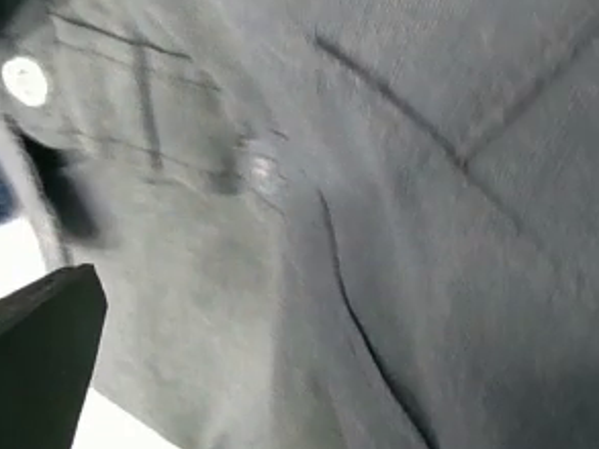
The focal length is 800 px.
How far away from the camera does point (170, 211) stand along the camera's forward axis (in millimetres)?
183

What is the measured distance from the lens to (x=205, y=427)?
0.216 m

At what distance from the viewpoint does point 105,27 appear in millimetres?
164

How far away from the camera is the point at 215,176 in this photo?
17.0 centimetres

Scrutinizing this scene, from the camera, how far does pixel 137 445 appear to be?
376 mm

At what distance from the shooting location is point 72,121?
17.7 cm

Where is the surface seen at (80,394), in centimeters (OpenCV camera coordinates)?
(-3.8, 3.0, 14.3)

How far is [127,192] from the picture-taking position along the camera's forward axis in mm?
187

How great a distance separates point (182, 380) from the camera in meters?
0.213

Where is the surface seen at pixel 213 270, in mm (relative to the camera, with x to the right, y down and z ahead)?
(-19, 10, 185)

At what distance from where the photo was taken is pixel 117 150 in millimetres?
177
